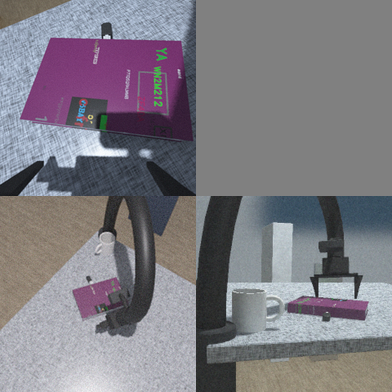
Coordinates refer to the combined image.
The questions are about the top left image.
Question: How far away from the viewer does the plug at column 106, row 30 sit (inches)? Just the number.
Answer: 7.9

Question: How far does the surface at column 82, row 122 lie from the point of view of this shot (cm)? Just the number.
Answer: 13.9

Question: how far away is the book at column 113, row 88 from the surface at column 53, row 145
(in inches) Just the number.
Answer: 4.2

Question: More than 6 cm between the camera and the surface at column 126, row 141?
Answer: yes

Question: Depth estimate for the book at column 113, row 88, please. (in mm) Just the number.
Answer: 150

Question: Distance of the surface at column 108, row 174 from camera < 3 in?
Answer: no

